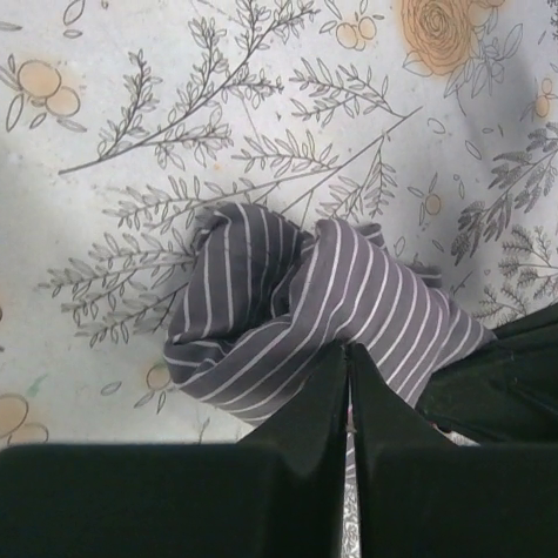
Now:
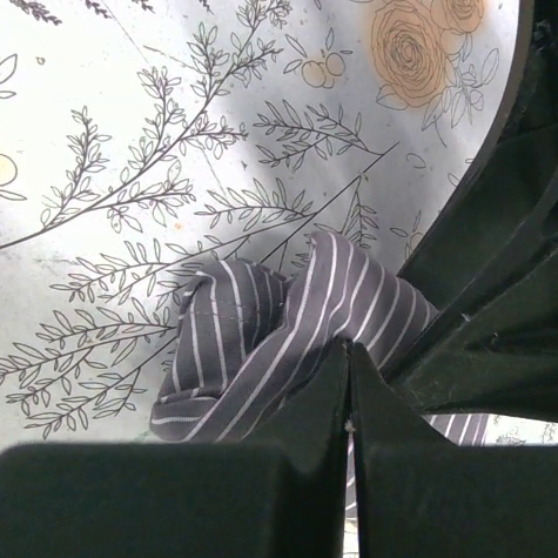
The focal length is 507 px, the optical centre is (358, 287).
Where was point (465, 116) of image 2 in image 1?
[486, 88]
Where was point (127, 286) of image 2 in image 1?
[169, 217]
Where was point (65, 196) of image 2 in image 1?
[119, 131]
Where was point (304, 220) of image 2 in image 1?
[329, 172]
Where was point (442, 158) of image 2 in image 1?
[461, 125]
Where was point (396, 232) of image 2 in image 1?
[413, 191]
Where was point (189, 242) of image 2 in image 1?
[225, 183]
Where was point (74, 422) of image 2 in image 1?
[117, 335]
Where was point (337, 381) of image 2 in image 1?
on the gripper
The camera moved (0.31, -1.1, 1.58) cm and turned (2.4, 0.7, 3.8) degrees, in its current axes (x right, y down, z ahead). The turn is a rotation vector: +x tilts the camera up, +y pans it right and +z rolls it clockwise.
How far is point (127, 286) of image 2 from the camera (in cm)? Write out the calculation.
Match in image 1: (169, 217)
Lens distortion: small
Corrected for the turn = (169, 217) rotated by (-2.4, -0.7, -3.8) degrees = (159, 251)
Shift in y = 251 - 286 = -35 px
Pixels from centre = 251 - 287 = -36 px
Depth = (focal length · move down - pixels from centre · move ahead) / shift = (507 · (-1.1) - (-36) · 1.58) / (-35) = (-557.7 - (-56.88)) / (-35) = -500.82 / (-35) = 14.3 cm
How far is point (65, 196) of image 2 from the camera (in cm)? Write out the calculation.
Match in image 1: (119, 131)
Lens distortion: small
Corrected for the turn = (119, 131) rotated by (-2.4, -0.7, -3.8) degrees = (105, 169)
Shift in x = 105 - 65 = 40 px
Pixels from centre = 105 - 358 = -253 px
Depth = (focal length · move right - pixels from centre · move ahead) / shift = (507 · 0.31 - (-253) · 1.58) / 40 = (157.17 - (-399.74)) / 40 = 556.91 / 40 = 13.9 cm
